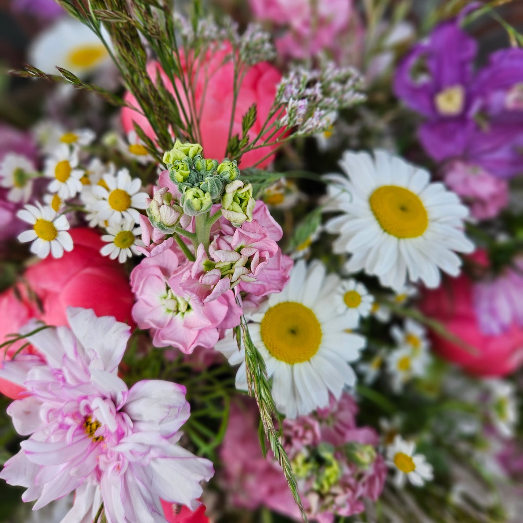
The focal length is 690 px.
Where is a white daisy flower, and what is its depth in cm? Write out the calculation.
Location: (302, 342)
Edge pixels: (299, 414), (304, 262)
Span in the image = sqrt((304 - 299)**2 + (414 - 262)**2) = 152 px
True span ~ 5.8 cm
Distance from the camera = focal length * true span / span in the image = 690 * 5.8 / 152 = 26.3 cm
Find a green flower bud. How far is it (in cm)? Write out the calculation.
Location: (238, 203)
Edge pixels: (237, 226), (238, 180)
Span in the image = sqrt((238 - 237)**2 + (226 - 180)**2) = 46 px
True span ~ 1.5 cm
Distance from the camera = focal length * true span / span in the image = 690 * 1.5 / 46 = 22.5 cm
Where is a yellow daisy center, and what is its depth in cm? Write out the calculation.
Location: (291, 332)
Edge pixels: (271, 307), (311, 357)
Span in the image = sqrt((311 - 271)**2 + (357 - 307)**2) = 64 px
True span ~ 2.5 cm
Distance from the camera = focal length * true span / span in the image = 690 * 2.5 / 64 = 27.0 cm
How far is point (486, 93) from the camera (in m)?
0.340
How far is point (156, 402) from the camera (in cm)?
23.4
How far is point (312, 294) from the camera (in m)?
0.274
